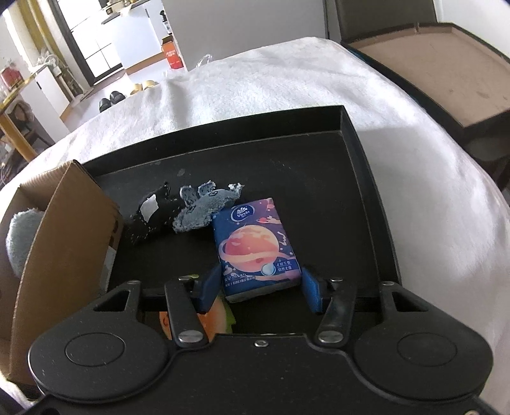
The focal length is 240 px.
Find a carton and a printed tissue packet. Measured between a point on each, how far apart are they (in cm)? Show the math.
Carton: pixel (71, 255), depth: about 14.4 cm
Printed tissue packet: pixel (255, 254), depth: about 13.6 cm
Gap across the image: about 15.1 cm
Depth gap = 14.4 - 13.6 = 0.8 cm
Straight-line distance = sqrt(gap across the image^2 + depth gap^2) = sqrt(15.1^2 + 0.8^2) = 15.1 cm
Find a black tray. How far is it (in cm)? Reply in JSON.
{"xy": [305, 159], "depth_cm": 22.8}
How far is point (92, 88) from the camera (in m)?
2.131
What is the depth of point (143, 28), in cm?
160.5
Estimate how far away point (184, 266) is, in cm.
18.8
